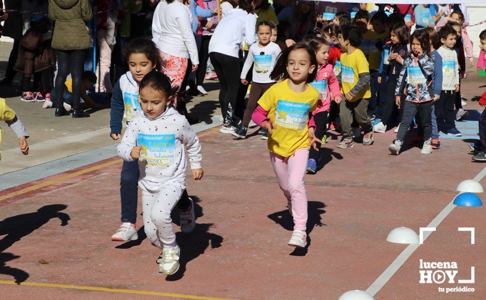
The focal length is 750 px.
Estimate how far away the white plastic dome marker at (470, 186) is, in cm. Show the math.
Edge pixels: (456, 188), (483, 189)
Actual size across the line of sight ~ 30.0 cm
Apparent size = sqrt((483 - 456)**2 + (189 - 188)**2) = 27 px
Depth = focal length * actual size / apparent size = 750 * 30.0 / 27 = 833.3 cm
